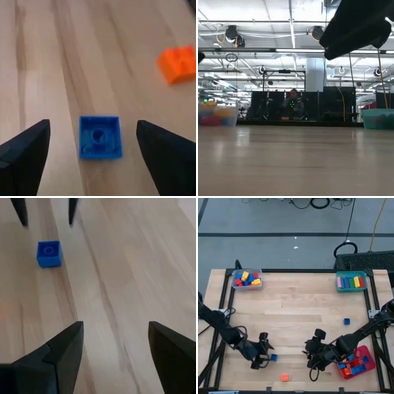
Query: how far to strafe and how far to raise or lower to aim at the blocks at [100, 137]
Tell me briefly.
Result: Needs 9 mm to the right and 22 mm down to point at the blocks at [100, 137].
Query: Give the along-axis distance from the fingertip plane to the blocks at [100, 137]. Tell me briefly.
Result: Roughly 27 mm.
